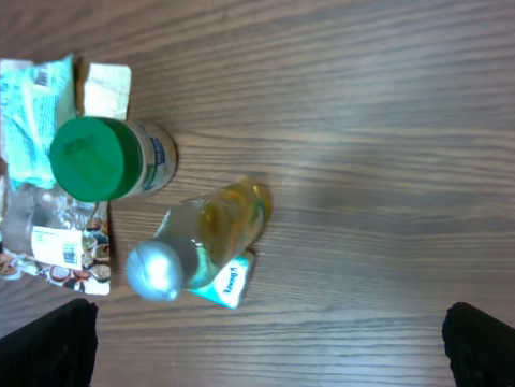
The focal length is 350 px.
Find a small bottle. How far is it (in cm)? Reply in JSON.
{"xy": [211, 226], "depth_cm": 20.4}
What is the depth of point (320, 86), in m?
0.30
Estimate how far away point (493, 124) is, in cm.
27.7
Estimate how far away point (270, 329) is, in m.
0.34
